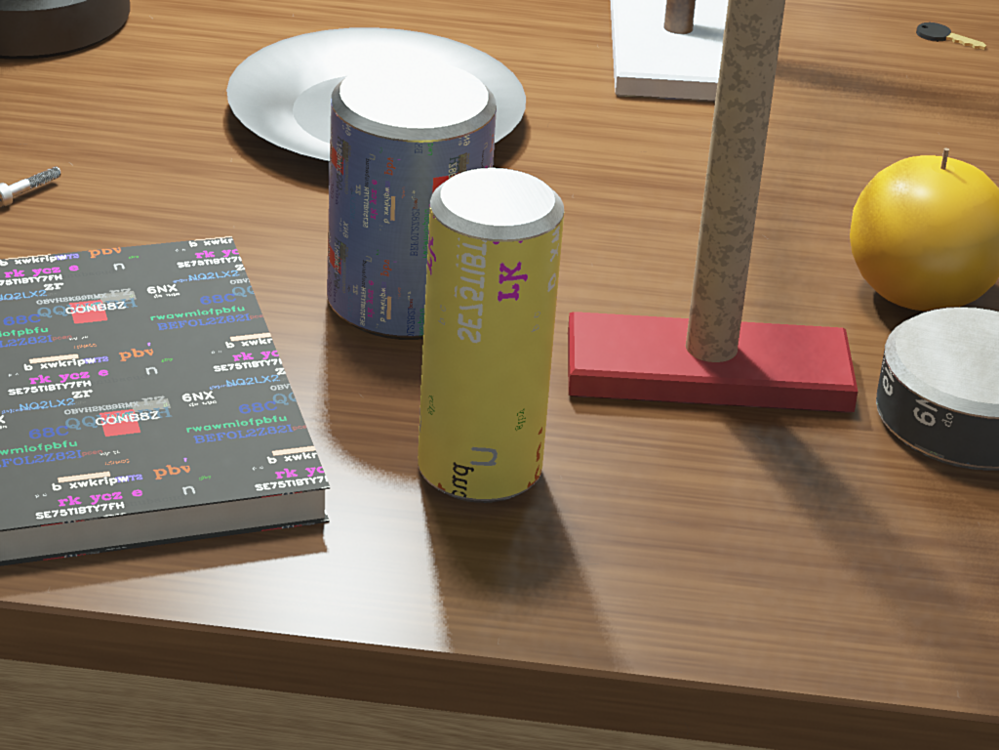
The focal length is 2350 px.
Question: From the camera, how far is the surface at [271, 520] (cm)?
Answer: 96.0 cm.

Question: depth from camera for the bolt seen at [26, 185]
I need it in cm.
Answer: 116.6 cm.

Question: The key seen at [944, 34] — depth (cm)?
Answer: 138.4 cm.

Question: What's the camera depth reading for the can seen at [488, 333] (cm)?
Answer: 93.1 cm.

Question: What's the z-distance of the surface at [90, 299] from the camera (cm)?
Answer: 106.3 cm.

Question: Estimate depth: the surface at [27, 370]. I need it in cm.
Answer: 101.3 cm.

